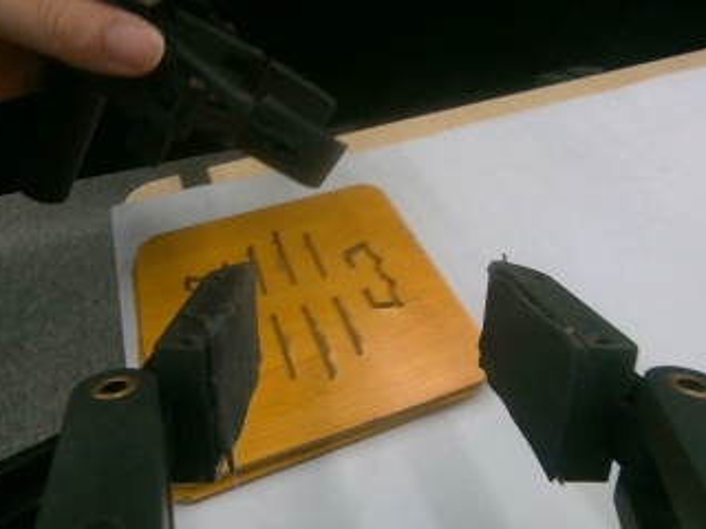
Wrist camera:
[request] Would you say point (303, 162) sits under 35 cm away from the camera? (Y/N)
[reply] Y
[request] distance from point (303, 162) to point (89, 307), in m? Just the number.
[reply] 0.964
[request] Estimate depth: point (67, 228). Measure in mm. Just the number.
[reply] 1163
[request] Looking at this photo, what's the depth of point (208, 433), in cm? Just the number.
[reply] 7.0
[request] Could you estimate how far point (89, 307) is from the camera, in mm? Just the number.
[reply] 985
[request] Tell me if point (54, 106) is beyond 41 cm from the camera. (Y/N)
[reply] N
